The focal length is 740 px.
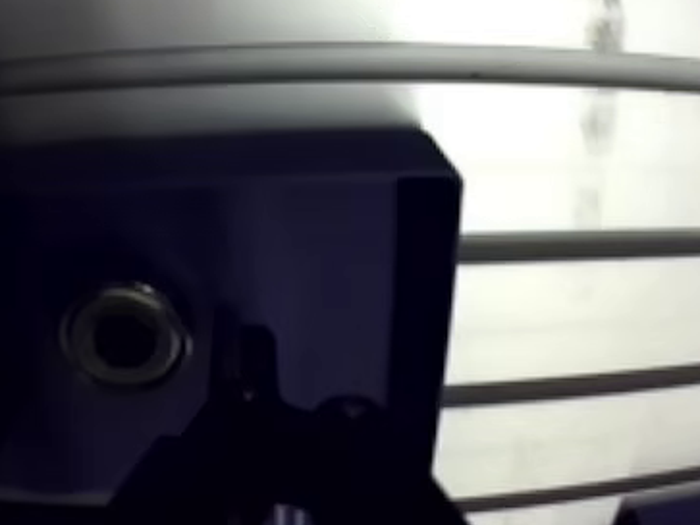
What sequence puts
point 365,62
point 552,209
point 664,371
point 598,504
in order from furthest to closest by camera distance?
point 598,504 > point 664,371 > point 552,209 > point 365,62

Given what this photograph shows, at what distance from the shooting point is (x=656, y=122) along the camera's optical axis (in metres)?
0.186

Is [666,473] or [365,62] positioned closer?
[365,62]

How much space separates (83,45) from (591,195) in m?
0.135

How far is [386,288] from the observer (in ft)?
0.629

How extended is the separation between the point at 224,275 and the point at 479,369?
0.270ft

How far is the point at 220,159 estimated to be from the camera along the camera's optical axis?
0.525 ft

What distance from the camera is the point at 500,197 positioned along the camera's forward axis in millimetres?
190

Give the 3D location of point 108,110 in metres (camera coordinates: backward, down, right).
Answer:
(-0.167, -0.036, -0.057)

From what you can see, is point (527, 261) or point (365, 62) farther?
point (527, 261)

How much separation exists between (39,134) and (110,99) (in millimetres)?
20

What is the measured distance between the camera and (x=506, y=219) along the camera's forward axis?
0.193 m

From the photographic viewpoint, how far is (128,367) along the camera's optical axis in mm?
177

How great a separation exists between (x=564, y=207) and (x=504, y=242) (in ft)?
0.063

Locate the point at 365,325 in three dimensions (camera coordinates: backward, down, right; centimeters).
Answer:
(-19.6, 1.7, 0.4)

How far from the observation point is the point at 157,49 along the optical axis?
16.2 cm

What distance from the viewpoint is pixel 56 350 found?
185 mm

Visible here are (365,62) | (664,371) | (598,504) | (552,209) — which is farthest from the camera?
(598,504)

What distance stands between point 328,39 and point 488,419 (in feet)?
0.418

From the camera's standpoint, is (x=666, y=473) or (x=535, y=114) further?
(x=666, y=473)

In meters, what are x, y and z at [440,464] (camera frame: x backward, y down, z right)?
(-0.234, 0.065, 0.030)

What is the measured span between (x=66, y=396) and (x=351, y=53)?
11.9 cm

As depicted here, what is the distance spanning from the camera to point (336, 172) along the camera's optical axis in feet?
0.500
